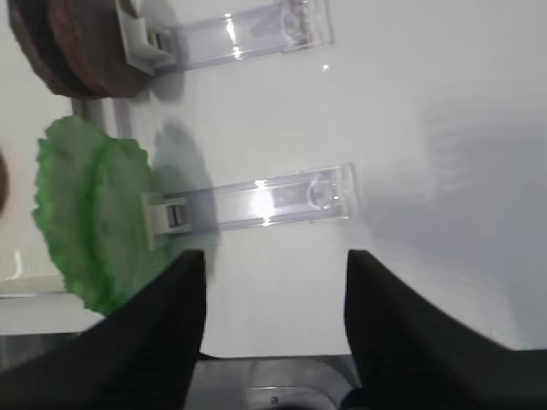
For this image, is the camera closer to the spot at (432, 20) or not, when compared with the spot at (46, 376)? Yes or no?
no

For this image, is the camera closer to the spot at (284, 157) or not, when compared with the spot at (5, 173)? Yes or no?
yes

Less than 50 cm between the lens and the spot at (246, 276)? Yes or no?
yes

